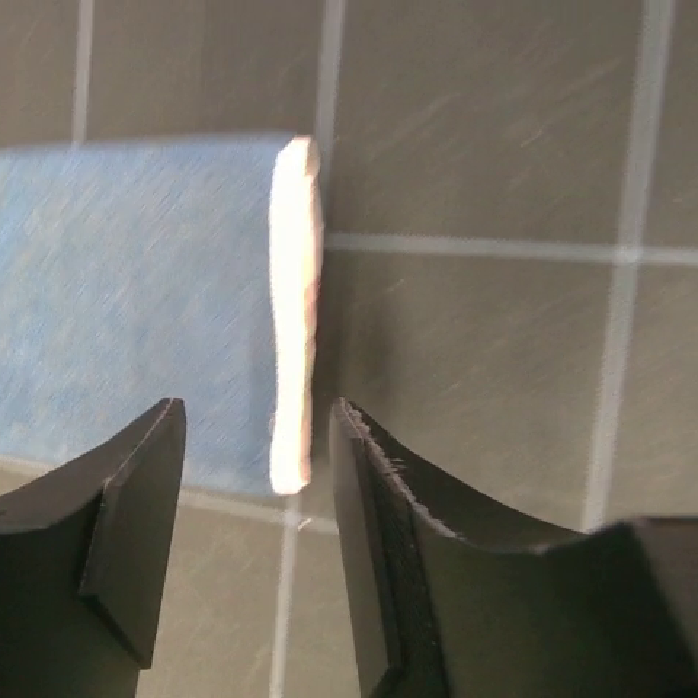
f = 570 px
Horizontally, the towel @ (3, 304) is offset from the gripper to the left.
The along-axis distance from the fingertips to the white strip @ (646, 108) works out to 9.2 cm.
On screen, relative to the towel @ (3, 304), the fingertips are lower.
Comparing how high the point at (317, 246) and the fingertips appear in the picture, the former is higher.
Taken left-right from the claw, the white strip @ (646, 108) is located 12.3 cm to the right.
